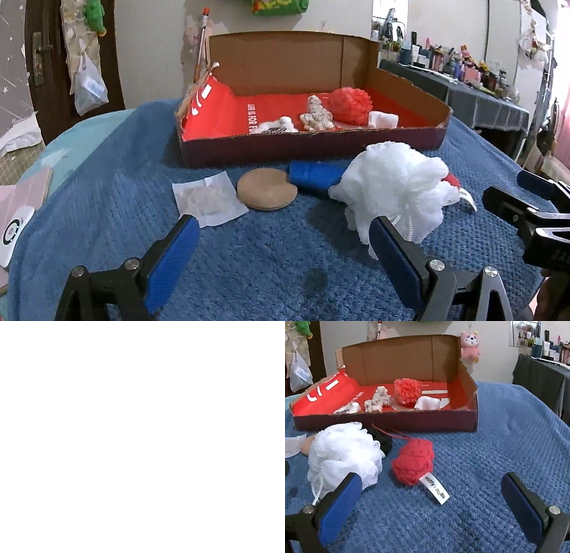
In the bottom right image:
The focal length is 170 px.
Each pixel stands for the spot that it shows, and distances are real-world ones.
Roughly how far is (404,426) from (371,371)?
302mm

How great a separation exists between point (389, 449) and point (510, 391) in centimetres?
36.0

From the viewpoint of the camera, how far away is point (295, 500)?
15.1cm

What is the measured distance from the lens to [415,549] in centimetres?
11.9

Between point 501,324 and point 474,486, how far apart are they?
4.434 feet

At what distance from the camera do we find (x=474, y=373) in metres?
1.28

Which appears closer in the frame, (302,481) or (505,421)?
(302,481)

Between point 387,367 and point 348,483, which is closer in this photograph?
point 348,483

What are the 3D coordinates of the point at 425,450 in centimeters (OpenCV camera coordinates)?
(-0.2, 1.5, 19.1)

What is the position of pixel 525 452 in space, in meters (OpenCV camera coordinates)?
(0.137, 0.024, 0.207)

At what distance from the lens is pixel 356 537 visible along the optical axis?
0.413ft

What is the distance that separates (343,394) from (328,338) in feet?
4.55

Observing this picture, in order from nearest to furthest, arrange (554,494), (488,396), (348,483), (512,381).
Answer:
(348,483)
(554,494)
(488,396)
(512,381)

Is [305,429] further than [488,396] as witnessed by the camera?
No

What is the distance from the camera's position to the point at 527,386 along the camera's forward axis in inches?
39.92

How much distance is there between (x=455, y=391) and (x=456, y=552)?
0.34 metres

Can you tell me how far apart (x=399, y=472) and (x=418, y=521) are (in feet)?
0.17

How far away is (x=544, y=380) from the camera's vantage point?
2.528 ft

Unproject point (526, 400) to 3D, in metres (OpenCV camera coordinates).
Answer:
(0.243, -0.086, 0.355)

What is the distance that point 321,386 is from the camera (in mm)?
354

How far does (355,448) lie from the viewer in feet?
0.49

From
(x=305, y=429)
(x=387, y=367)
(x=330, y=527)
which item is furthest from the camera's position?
(x=387, y=367)

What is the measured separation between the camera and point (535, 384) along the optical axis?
2.888ft
